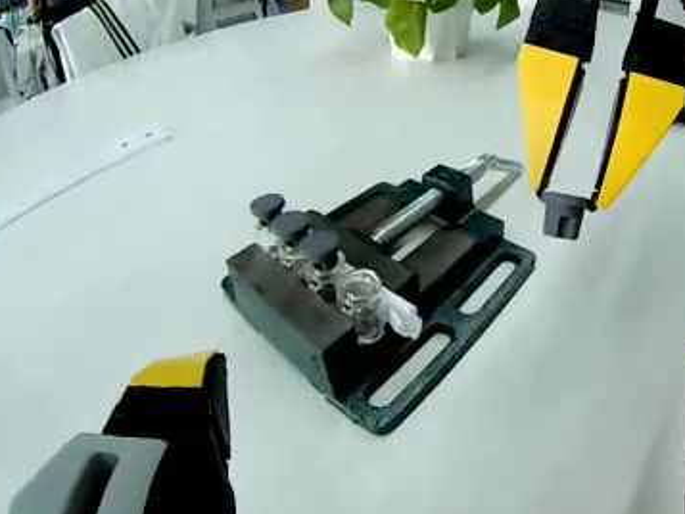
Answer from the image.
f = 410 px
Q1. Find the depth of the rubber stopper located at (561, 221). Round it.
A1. It's roughly 12 centimeters from the lens.

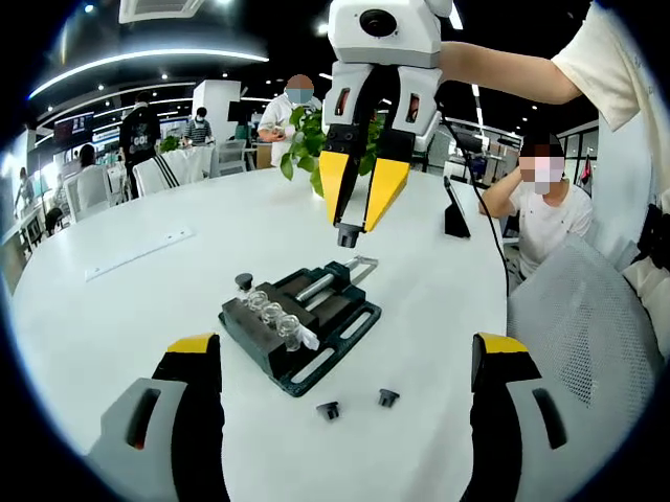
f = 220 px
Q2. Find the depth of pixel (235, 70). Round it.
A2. It's roughly 356 centimeters from the lens.

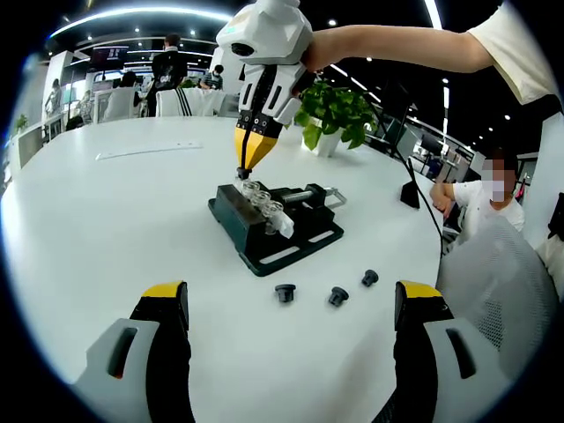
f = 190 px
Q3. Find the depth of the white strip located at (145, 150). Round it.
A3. It's roughly 36 centimeters from the lens.

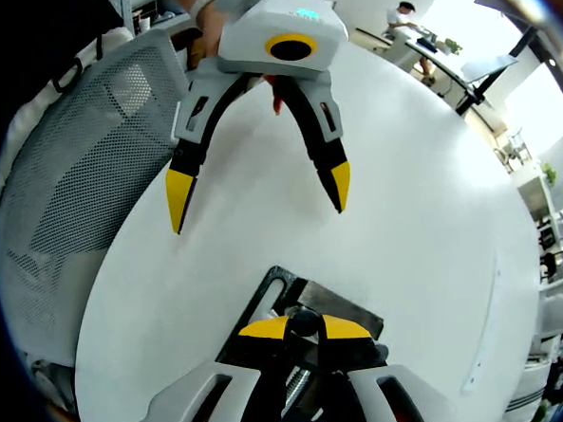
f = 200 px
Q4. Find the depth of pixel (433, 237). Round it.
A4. It's roughly 23 centimeters from the lens.

